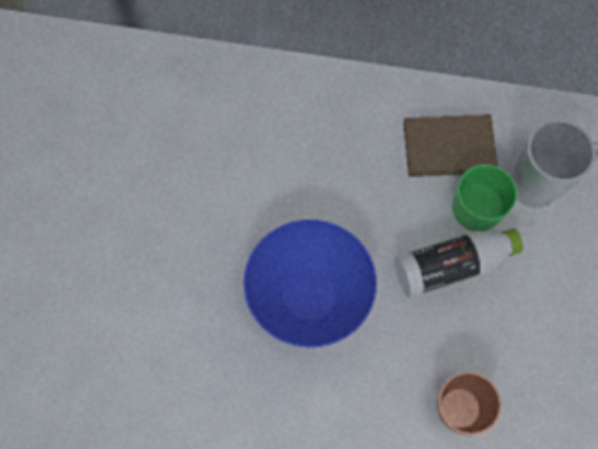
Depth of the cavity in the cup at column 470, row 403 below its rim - 4.8 cm
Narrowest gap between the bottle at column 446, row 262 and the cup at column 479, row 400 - 10.1 cm
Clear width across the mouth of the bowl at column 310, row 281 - 14.0 cm
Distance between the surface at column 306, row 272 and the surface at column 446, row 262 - 16.1 cm
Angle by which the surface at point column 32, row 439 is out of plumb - 90 deg
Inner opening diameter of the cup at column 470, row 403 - 6.1 cm
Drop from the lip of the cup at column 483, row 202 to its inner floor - 4.3 cm
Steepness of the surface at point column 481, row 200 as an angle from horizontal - 0 deg
